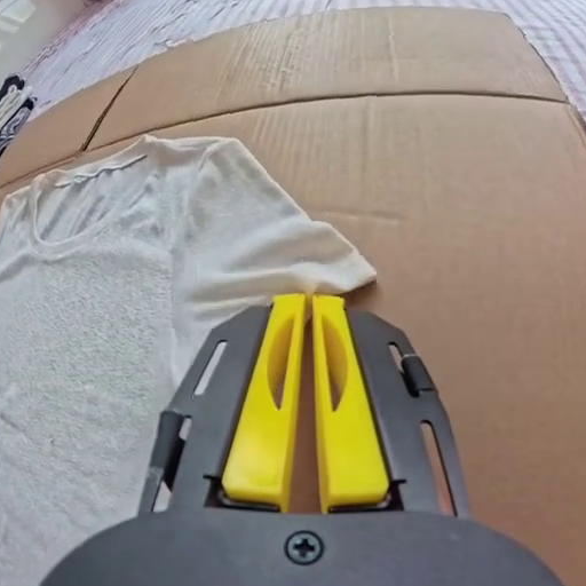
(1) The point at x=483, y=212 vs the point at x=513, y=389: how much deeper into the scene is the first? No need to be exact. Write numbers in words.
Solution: Five centimetres.
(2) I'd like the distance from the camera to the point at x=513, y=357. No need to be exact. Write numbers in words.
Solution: Seventeen centimetres.
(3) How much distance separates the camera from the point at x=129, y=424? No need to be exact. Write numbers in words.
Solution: Twenty-two centimetres.
